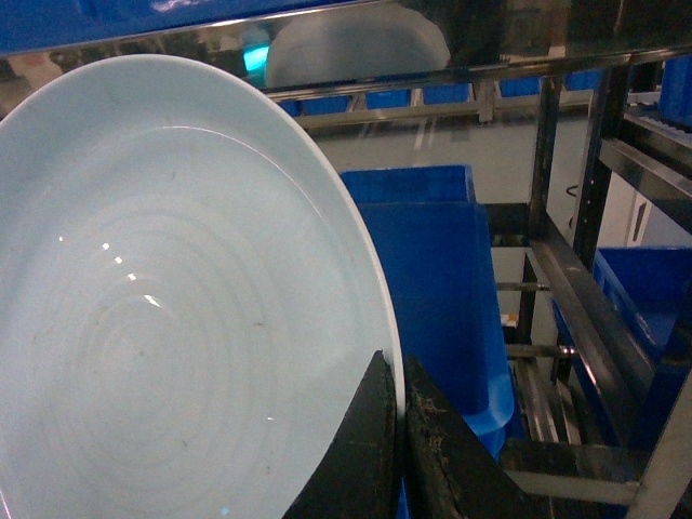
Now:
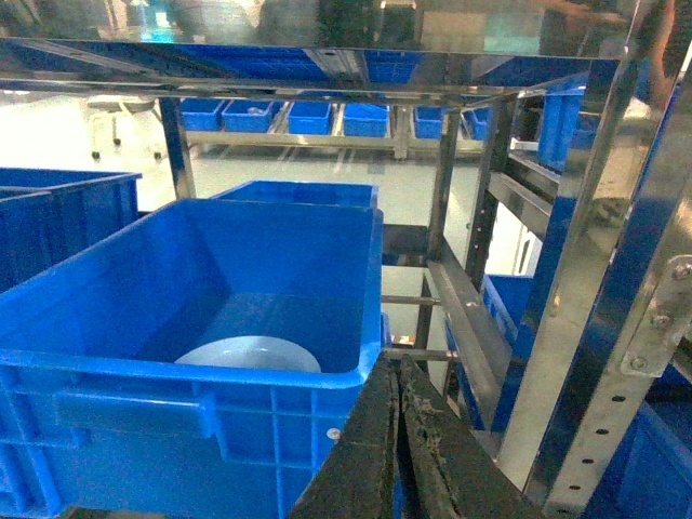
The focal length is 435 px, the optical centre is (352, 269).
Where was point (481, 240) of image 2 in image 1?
[592, 214]
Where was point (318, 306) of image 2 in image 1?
[420, 305]
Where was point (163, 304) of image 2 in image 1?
hidden
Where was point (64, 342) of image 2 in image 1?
hidden
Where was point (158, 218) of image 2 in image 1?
hidden
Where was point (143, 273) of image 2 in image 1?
hidden
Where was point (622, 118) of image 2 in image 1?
out of view
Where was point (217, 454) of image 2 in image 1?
hidden
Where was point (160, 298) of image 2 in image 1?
hidden
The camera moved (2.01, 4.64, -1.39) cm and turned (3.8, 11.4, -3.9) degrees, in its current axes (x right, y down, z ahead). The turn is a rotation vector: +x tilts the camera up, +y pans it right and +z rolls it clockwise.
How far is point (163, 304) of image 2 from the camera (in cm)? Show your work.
Match in image 1: hidden, so can't triangulate
Estimated depth ≈ 64.0 cm
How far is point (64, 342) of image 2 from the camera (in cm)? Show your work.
Match in image 1: hidden, so can't triangulate
Estimated depth ≈ 43.2 cm
